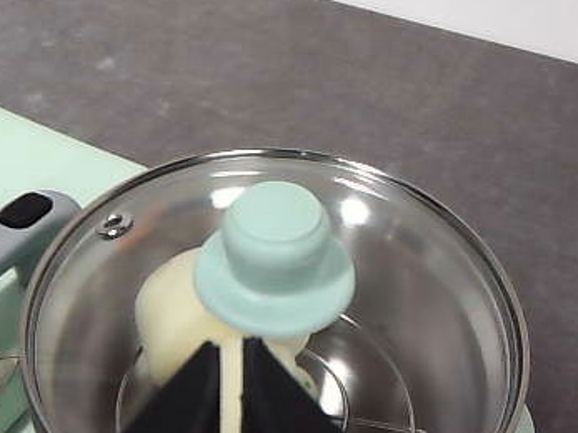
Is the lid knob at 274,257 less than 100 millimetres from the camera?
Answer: No
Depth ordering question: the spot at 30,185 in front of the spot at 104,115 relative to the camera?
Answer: Yes
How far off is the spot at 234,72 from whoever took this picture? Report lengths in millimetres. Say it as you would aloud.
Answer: Six hundred four millimetres
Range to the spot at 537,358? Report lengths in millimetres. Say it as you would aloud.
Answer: Four hundred twelve millimetres
